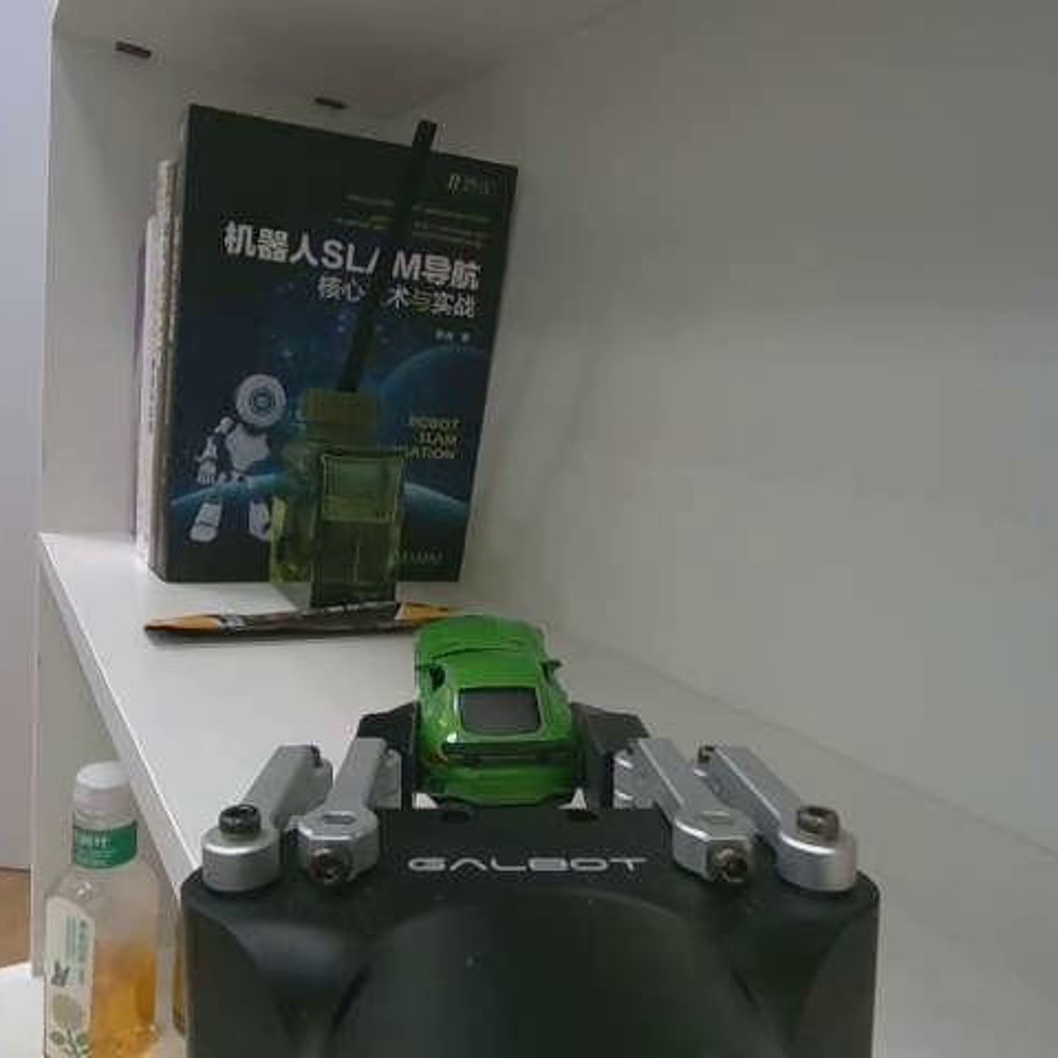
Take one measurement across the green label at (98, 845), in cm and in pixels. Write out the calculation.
Actual size: about 3.8 cm
Opposite edges: (73, 845), (135, 845)
Size in the image = 135 - 73 = 62 px
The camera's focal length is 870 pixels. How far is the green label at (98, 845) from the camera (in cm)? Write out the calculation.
Distance from the camera = focal length * actual size / size in the image = 870 * 3.8 / 62 = 53.3 cm
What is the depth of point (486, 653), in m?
0.215
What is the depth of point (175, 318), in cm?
47.0
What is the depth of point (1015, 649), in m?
0.271
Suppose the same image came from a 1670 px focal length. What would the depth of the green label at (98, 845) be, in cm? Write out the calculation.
Distance from the camera = focal length * actual size / size in the image = 1670 * 3.8 / 62 = 102.4 cm
